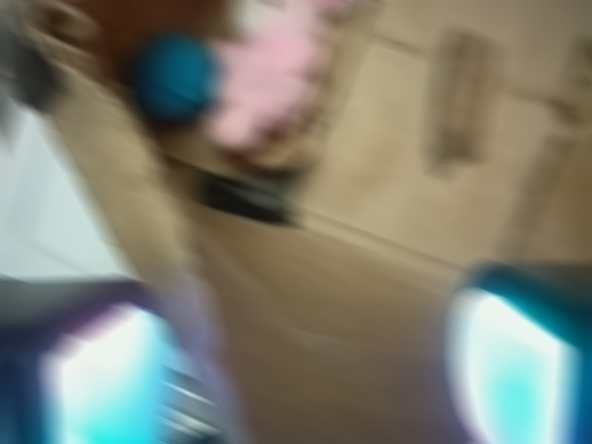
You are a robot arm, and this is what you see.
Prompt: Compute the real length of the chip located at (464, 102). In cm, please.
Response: 6.1

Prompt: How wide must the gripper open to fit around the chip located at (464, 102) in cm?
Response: 2.1

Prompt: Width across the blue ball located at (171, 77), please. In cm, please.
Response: 3.8

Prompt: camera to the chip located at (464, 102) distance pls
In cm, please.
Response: 16.3

